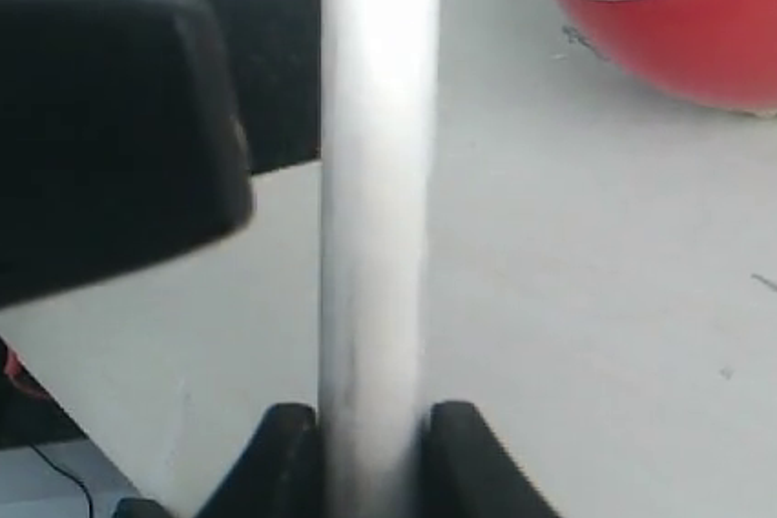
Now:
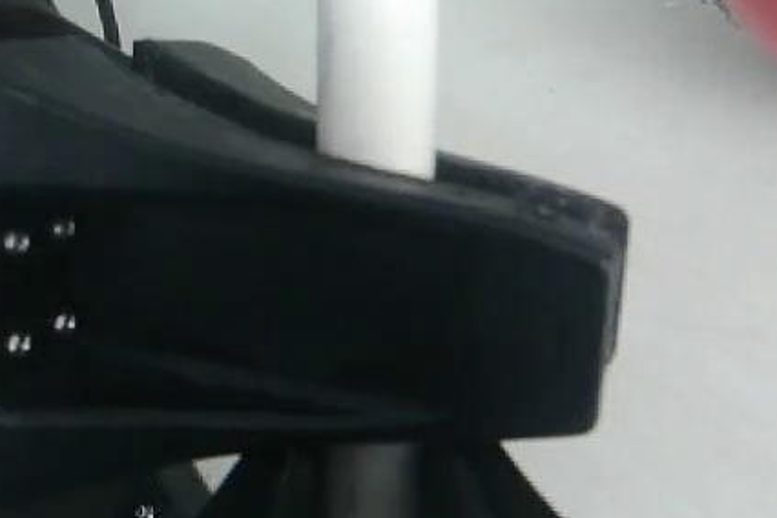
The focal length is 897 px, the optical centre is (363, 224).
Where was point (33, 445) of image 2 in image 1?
moved
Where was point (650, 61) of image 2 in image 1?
[549, 103]
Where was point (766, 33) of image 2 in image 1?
[615, 51]
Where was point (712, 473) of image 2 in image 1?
[647, 434]
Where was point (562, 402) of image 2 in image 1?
moved
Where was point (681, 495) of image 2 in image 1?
[625, 460]
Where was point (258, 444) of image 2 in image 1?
on the gripper
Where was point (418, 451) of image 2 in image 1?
on the gripper
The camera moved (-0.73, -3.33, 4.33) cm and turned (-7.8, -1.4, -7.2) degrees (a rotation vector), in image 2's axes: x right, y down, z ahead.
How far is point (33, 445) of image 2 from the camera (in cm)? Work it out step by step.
Match in image 1: it moved, so can't triangulate
Depth ≈ 10.8 cm
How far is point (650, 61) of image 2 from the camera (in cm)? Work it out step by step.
Match in image 1: (549, 103)
Lens distortion: small
With the camera's turn undone = (549, 103) rotated by (7.8, 1.4, 7.2) degrees = (599, 2)
Disparity in y = 2 − 61 = -59 px
Pixels from centre = 2 − 224 = -222 px
Depth = (focal length × move down − pixels from centre × move ahead) / disparity = (897 × (-3.33) − (-222) × 4.33) / (-59) = (-2987.01 − (-961.26)) / (-59) = -2025.75 / (-59) = 34.3 cm
